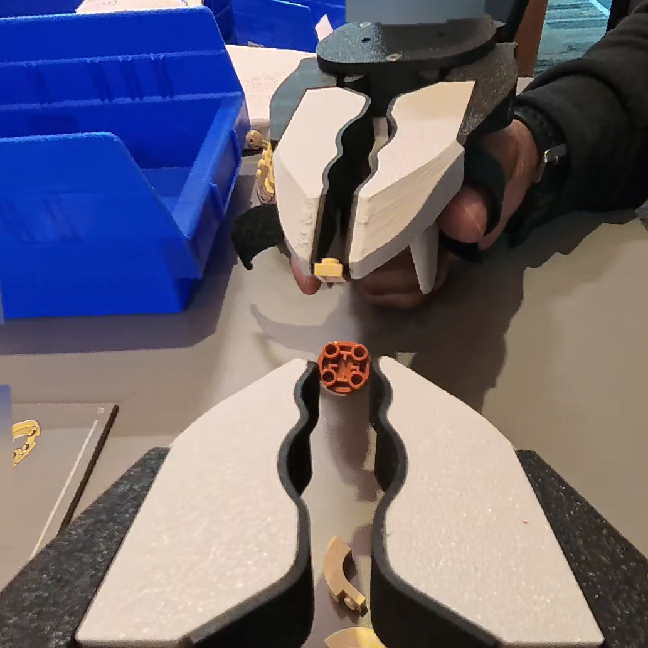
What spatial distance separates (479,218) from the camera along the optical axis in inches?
7.48

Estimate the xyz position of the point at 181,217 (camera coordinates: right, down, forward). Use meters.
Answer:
(-0.073, -0.052, 0.280)

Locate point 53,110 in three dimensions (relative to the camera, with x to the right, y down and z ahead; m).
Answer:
(-0.204, -0.156, 0.425)

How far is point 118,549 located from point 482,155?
18.4 cm

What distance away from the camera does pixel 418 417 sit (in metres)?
0.100

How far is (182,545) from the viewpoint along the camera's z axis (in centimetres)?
7.1

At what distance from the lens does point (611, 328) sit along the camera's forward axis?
0.863 feet

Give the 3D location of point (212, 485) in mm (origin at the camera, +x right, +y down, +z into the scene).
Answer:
(-19, 28, 83)

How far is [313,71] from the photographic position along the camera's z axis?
23.0 cm

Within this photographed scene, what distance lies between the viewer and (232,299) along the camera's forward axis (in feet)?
1.016

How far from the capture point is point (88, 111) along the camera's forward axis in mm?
424

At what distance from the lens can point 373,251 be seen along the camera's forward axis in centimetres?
15.2

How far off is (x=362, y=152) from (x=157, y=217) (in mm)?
108

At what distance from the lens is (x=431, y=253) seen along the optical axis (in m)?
0.193
